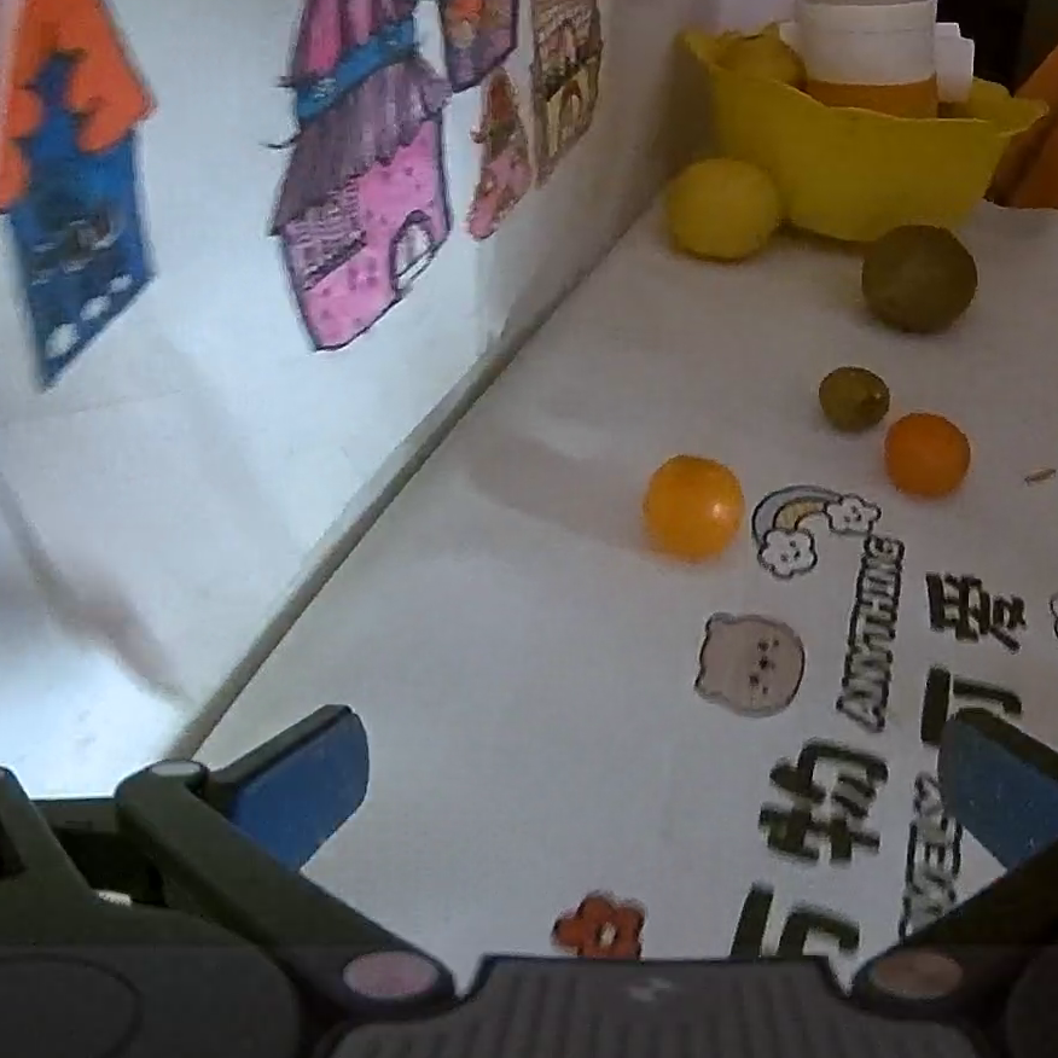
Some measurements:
In image coordinates where y increases downward, which object has the smaller y value: the small orange at (695,507) or the yellow lemon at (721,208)?
(A) the yellow lemon
(B) the small orange
Answer:
(A) the yellow lemon
Suppose a robot drags the small orange at (695,507) a little to the left. Relative to the image, is that toward the centre or away from the centre?
(A) toward the centre
(B) away from the centre
Answer:
(A) toward the centre
